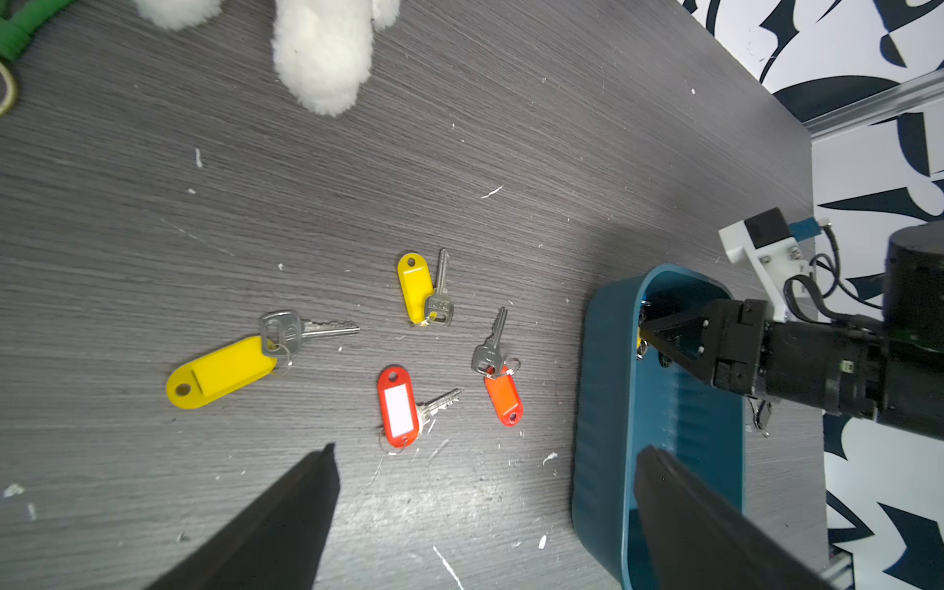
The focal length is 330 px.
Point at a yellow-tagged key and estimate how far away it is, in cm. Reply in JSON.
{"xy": [204, 379], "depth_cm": 17.3}
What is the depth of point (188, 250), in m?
0.178
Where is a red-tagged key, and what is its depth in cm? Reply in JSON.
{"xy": [503, 392], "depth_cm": 25.9}
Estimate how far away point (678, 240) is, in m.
0.394
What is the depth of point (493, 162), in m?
0.277
